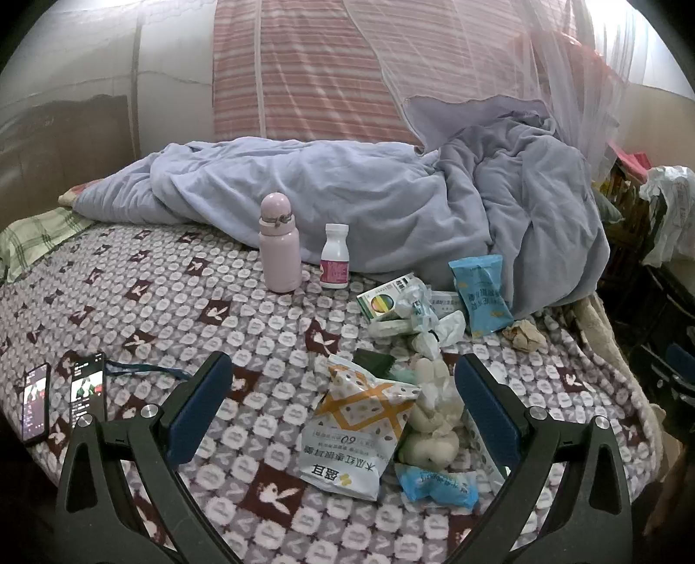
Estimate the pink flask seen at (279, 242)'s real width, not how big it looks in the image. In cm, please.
6.4 cm
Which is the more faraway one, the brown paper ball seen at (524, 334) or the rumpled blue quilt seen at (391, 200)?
the rumpled blue quilt
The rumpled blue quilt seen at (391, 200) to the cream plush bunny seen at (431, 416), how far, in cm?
32.4 cm
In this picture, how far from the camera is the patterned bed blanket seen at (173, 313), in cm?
38.4 cm
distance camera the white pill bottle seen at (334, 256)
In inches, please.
17.4 in
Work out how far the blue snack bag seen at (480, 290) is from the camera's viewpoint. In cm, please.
35.1 cm
